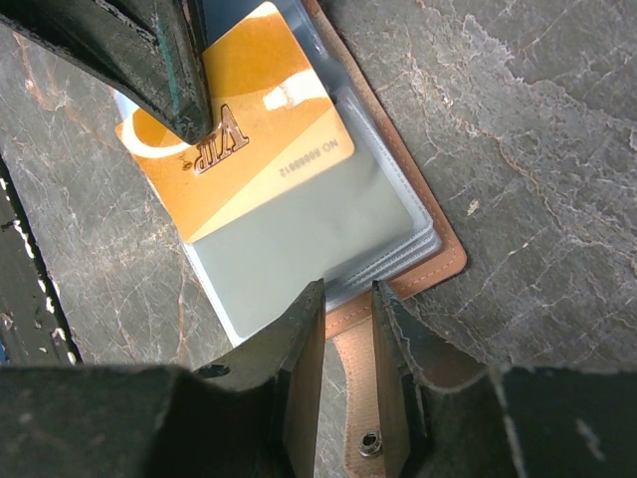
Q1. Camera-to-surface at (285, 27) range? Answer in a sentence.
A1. I'd estimate 136 mm.

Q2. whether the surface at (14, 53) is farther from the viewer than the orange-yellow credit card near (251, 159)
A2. yes

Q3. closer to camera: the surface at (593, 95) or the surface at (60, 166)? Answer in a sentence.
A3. That would be the surface at (593, 95).

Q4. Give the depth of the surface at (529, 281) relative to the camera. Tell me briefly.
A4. About 134 mm.

